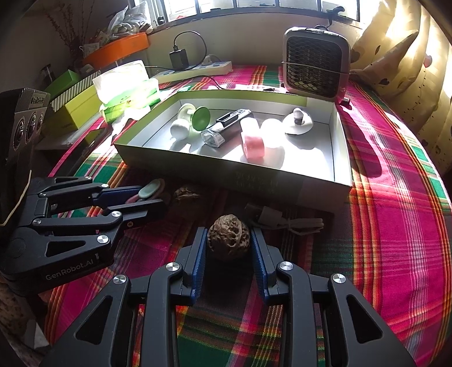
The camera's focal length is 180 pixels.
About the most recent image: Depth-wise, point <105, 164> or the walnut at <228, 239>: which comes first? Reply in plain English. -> The walnut at <228, 239>, by the look of it.
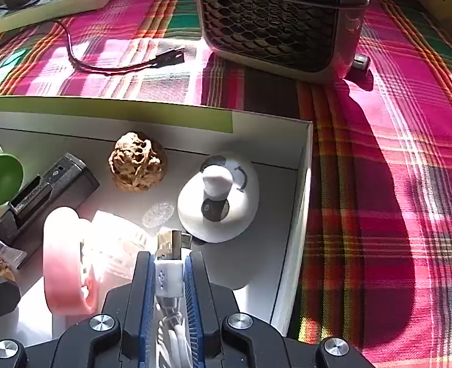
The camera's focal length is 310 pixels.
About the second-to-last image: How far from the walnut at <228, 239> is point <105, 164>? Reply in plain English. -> 22.4 centimeters or so.
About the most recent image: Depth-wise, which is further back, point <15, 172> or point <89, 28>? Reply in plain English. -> Point <89, 28>, I'd say.
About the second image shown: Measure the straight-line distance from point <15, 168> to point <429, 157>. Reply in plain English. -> About 25.7 centimeters, straight-line.
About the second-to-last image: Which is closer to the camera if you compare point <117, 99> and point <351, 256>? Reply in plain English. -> Point <351, 256>, by the look of it.
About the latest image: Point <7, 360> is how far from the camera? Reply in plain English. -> Around 5.2 centimeters.
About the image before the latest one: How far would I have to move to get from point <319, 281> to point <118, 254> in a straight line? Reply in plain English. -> roughly 15.4 centimeters
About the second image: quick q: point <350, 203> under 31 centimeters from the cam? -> yes
